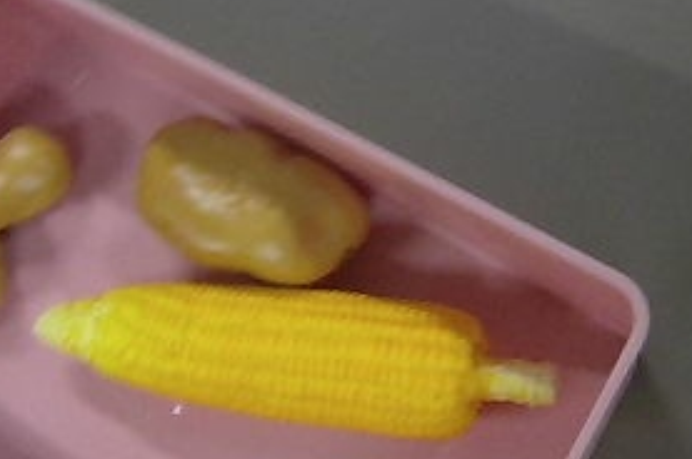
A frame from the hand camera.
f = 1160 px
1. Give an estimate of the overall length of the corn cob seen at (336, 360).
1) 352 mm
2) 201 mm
2
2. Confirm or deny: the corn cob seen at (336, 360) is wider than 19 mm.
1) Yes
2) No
1
